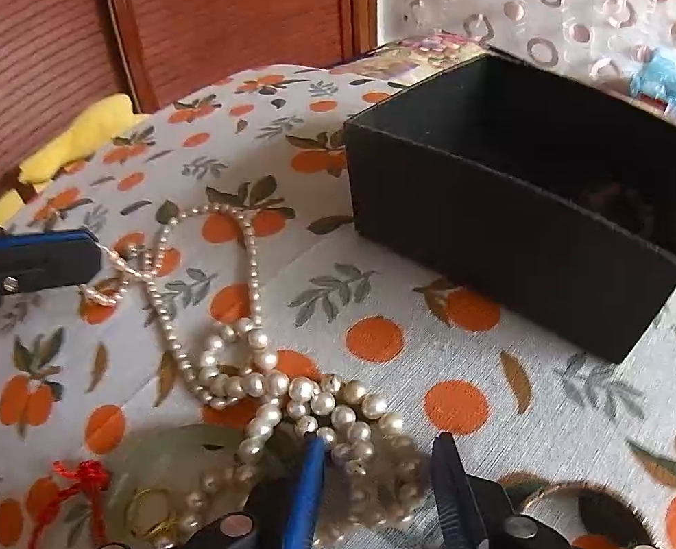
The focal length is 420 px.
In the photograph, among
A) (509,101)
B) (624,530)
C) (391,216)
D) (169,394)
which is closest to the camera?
(624,530)

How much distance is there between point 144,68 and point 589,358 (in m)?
0.92

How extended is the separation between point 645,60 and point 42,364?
6.925ft

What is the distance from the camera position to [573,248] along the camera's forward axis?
0.382 feet

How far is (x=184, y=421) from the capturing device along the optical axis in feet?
0.45

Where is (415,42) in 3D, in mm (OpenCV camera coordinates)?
(226, -766, 1211)

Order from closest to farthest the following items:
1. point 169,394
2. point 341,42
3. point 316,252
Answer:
point 169,394
point 316,252
point 341,42

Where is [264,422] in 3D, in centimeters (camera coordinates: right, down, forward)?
(-2.4, 4.6, 12.6)

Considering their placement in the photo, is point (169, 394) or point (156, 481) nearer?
point (156, 481)

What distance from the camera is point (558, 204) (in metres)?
0.11

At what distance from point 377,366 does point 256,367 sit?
0.04 m

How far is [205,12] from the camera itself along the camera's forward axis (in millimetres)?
796

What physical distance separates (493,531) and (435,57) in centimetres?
130.4

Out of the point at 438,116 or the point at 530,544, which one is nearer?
the point at 530,544

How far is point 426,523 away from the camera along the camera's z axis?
10.5 centimetres

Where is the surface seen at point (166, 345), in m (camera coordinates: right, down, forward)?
(-0.071, 0.027, 0.162)

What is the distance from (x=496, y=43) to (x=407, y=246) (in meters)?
2.06

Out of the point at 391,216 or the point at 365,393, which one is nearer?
the point at 365,393

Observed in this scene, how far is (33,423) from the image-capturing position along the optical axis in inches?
5.59

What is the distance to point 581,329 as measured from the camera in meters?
0.13

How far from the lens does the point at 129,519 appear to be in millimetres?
111

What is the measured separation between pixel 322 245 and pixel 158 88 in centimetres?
82.5

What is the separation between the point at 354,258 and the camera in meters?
0.18
